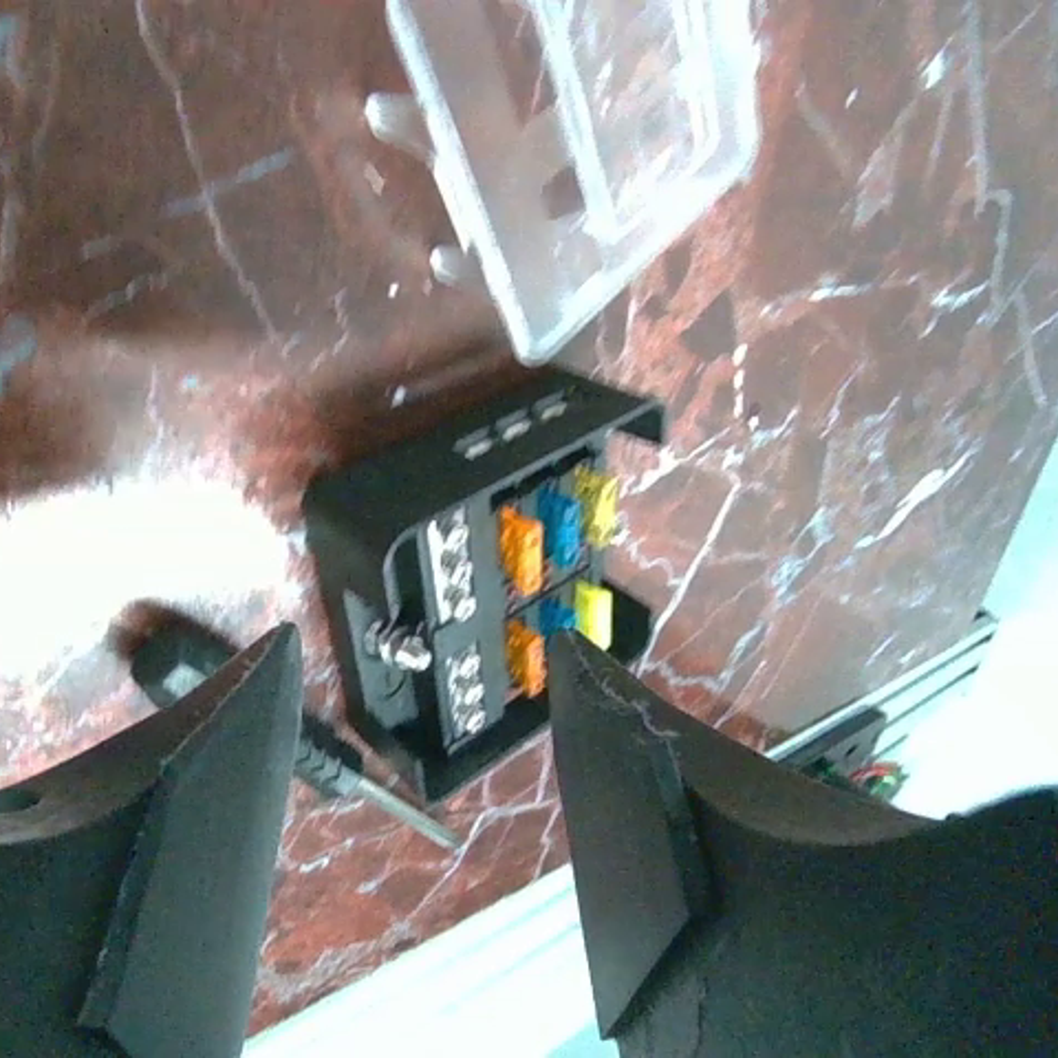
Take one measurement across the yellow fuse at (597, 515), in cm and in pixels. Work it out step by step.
True size ~ 1.9 cm
Edge pixels: (597, 474), (597, 545)
Size in the image = 545 - 474 = 71 px
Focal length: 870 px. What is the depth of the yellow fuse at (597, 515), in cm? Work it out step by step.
Distance = focal length * true size / size in the image = 870 * 1.9 / 71 = 23.3 cm
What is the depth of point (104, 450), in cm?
16.0
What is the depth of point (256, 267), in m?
0.165
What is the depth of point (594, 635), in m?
0.233
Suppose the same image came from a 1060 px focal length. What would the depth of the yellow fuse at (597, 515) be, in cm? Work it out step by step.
Distance = focal length * true size / size in the image = 1060 * 1.9 / 71 = 28.4 cm
